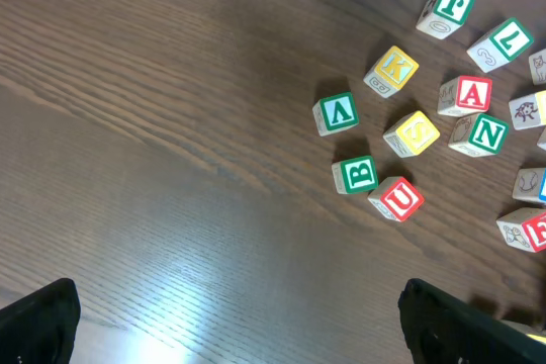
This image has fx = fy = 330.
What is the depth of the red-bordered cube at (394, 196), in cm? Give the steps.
Real size ≈ 3.7 cm
Opposite edges: (381, 183), (411, 213)
Apparent size = √((411 - 381)² + (213 - 183)²) = 42 px
Distance from the camera = focal length × real size / apparent size = 330 × 3.7 / 42 = 29.1 cm
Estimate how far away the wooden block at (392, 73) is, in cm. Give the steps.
Real size ≈ 3.2 cm
Opposite edges: (378, 61), (405, 84)
Apparent size = √((405 - 378)² + (84 - 61)²) = 35 px
Distance from the camera = focal length × real size / apparent size = 330 × 3.2 / 35 = 30.2 cm
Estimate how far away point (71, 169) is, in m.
0.33
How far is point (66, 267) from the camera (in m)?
0.33
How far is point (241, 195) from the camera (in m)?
0.33
